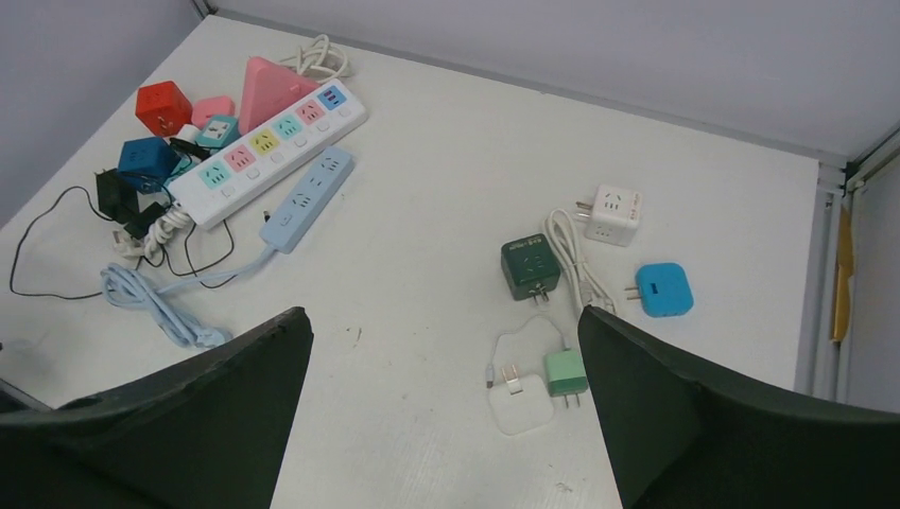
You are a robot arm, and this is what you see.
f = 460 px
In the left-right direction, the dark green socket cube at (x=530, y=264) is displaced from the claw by 9 centimeters to the right.
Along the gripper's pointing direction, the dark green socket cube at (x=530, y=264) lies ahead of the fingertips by 25 centimeters.
